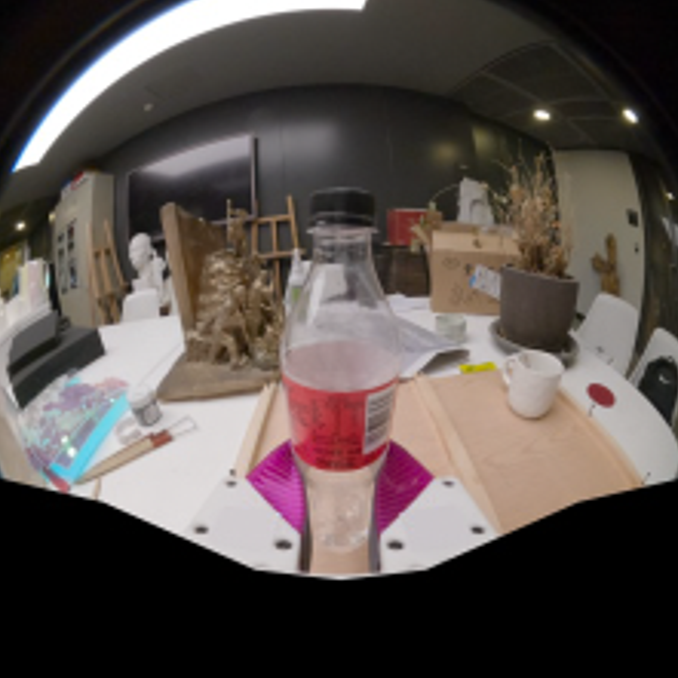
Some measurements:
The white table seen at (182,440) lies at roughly 354mm from the camera.
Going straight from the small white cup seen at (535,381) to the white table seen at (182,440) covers 547mm.
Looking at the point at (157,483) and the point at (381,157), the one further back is the point at (381,157).
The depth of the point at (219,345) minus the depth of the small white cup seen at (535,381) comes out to 208mm.
